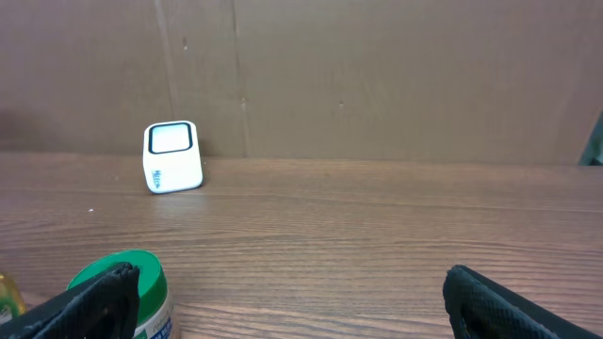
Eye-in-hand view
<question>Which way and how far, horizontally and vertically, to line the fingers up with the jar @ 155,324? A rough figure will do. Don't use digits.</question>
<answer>Left eleven centimetres and down thirteen centimetres.</answer>
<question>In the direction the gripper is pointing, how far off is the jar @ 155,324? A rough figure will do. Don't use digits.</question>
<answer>Nine centimetres.</answer>
